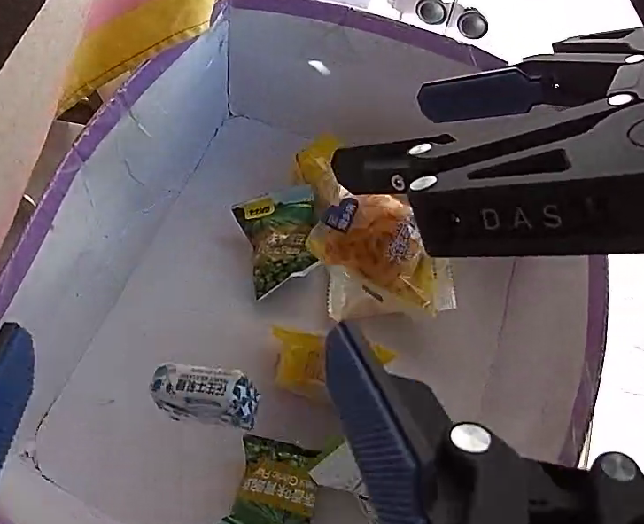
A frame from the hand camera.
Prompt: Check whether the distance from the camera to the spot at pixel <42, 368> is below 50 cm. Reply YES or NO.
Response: YES

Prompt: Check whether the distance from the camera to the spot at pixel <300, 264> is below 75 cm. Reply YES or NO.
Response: YES

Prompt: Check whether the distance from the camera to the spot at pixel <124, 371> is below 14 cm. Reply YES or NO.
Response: NO

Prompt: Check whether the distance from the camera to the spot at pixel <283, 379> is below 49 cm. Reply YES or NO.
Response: YES

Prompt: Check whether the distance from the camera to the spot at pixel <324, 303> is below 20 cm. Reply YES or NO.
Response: NO

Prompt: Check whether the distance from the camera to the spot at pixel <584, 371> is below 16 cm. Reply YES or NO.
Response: NO

